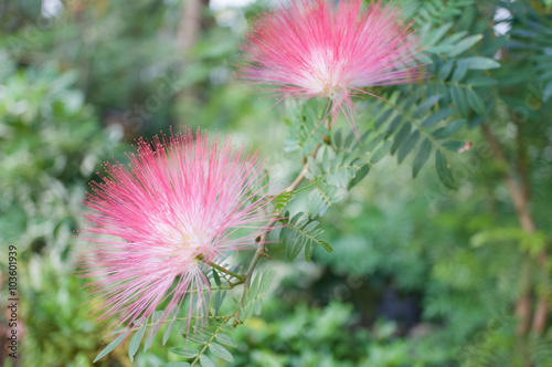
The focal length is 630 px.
From the look of it, the green leaf at (478, 63) is 25cm from the camera.
From the look of it, the small green leaflet at (112, 346) is 20cm from the camera.
From the look of it, the pink powderpuff flower at (170, 226) is 20cm from the camera.
From the look of it, the surface at (372, 50) is 22cm from the camera.
From the look of it, the green stem at (222, 269) is 20cm from the camera.
From the look of it, the surface at (320, 163) is 23cm from the camera.
The surface at (327, 192) lies at roughly 22cm from the camera.
The range from the camera to the surface at (319, 175) is 23cm.
